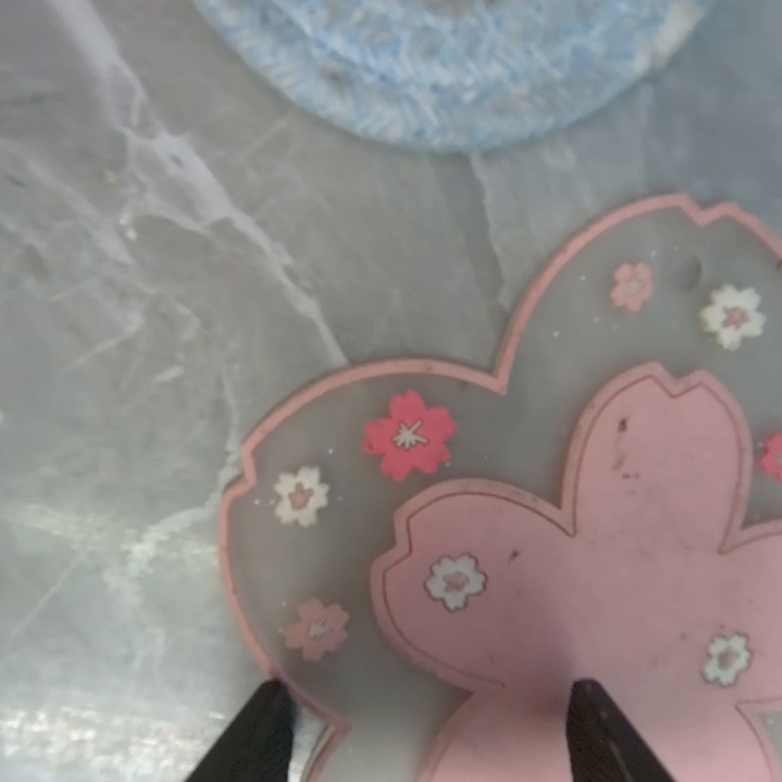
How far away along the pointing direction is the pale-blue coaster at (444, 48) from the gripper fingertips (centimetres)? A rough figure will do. approximately 4 centimetres
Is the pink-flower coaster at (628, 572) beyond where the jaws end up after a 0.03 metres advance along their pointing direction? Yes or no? no
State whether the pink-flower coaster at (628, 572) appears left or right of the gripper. right
